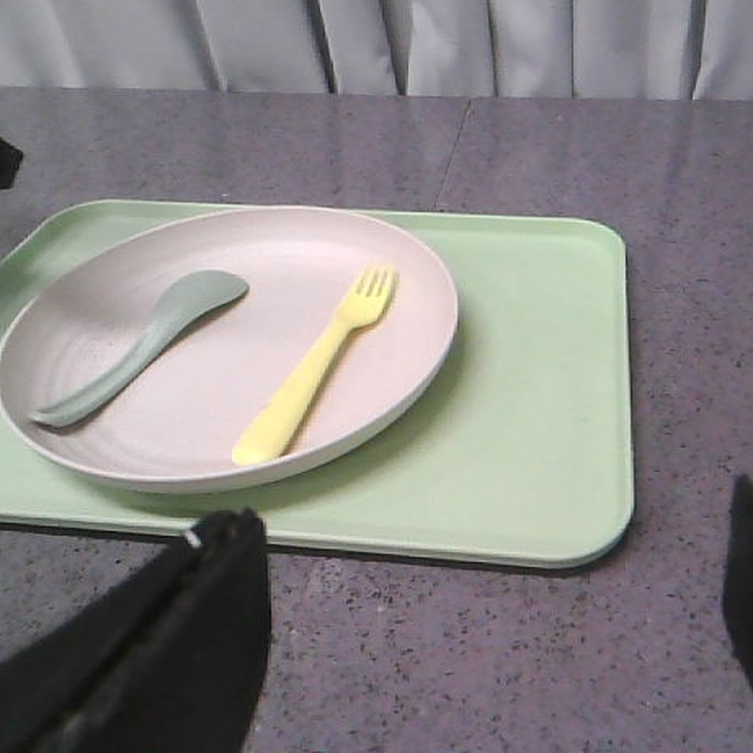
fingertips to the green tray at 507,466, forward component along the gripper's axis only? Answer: Roughly 22.2 centimeters ahead of the tips.
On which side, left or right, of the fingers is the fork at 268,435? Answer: That's left.
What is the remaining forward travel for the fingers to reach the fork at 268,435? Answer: Roughly 22.9 centimeters.
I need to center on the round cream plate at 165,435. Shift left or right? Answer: Left for the round cream plate at 165,435.
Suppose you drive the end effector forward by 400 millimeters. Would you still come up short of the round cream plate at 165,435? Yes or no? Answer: no
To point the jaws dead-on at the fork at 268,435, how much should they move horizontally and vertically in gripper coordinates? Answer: The in-plane displacement from the gripper axis to the fork at 268,435 amounts to 9.8 centimeters left and 9.7 centimeters down.
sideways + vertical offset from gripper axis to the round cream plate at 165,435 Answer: You'd move 15.1 centimeters left and 10.5 centimeters down.
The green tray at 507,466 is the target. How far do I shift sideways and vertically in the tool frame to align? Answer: Move the gripper 1.0 centimeters right and 10.9 centimeters down.
